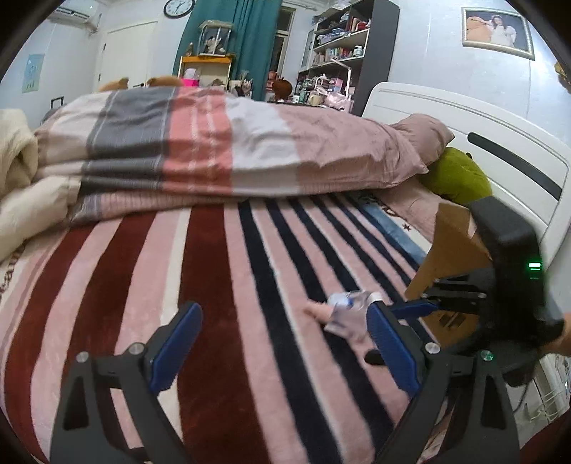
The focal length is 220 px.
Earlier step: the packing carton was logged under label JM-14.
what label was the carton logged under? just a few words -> Label JM-14
Distance of the striped blanket at [221, 286] relative to the cardboard box at [453, 253], in inches? Digits only. -> 12.8
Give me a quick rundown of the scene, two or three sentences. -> A bedroom with a large bed covered in striped bedding, with a thick striped bundle across the far side. A few small pinkish and bluish-white items lie on the bed near a cardboard box on the right. Cluttered shelves and a doorway are in the background.
Of the green plush at [457, 177] and the folded striped duvet at [221, 143], is the latter farther from the camera? -> nope
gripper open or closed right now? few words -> Open, jaws apart
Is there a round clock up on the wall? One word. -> Yes
Depth-wise, the pillow at [425, 134] or the cardboard box at [453, 253]: which comes first? -> cardboard box
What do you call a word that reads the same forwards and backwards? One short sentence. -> It's called a palindrome.
